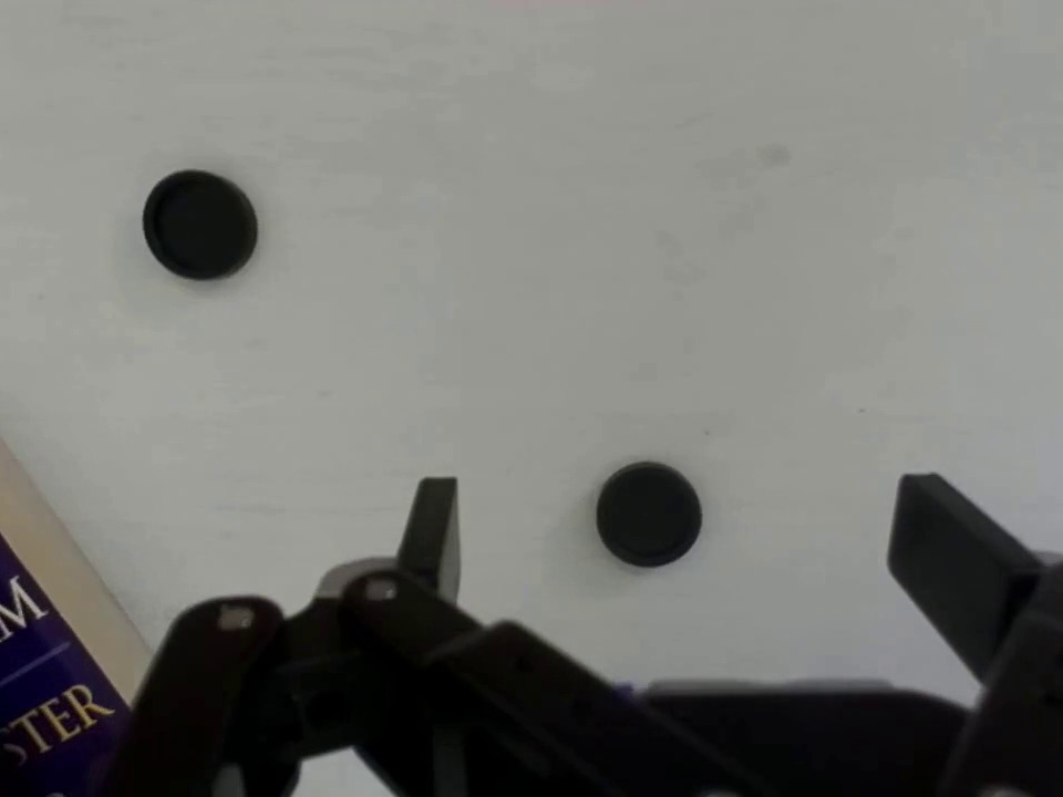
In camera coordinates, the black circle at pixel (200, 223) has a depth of 24 cm.
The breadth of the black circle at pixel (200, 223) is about 3 cm.
